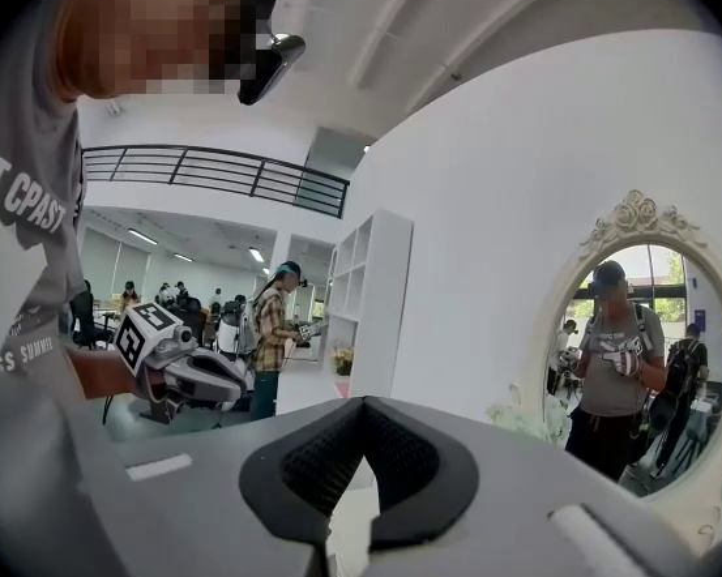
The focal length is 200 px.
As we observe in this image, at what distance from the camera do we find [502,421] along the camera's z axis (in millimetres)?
447

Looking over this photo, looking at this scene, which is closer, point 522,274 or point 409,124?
point 522,274

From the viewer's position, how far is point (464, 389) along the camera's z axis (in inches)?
25.10

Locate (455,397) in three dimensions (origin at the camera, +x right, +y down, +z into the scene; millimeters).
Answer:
(369, 429, 665)

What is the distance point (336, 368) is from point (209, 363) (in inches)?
59.44

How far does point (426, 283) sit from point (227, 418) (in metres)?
2.486

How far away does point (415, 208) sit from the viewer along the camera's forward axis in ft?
3.965

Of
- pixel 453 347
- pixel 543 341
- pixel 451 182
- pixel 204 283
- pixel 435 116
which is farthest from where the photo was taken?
pixel 204 283

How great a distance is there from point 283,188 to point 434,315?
143.17 inches

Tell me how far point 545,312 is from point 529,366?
0.518ft

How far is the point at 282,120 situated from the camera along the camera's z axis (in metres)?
3.396

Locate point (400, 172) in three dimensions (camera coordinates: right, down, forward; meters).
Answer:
(0.332, -1.002, 1.549)

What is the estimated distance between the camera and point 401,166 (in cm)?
153.7

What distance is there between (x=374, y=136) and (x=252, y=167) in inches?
109.00

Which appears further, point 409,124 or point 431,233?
point 409,124

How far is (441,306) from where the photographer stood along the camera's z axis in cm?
85.0

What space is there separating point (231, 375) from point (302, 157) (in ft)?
15.353

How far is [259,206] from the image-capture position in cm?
306.7

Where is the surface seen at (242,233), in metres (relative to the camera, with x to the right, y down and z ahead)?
(-2.575, -1.215, 3.850)

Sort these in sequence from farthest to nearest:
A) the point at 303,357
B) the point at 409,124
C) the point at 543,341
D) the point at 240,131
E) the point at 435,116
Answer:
the point at 240,131, the point at 303,357, the point at 409,124, the point at 435,116, the point at 543,341

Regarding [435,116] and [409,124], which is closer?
[435,116]

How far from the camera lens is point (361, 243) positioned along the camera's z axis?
1.367m

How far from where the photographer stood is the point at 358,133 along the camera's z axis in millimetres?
3907
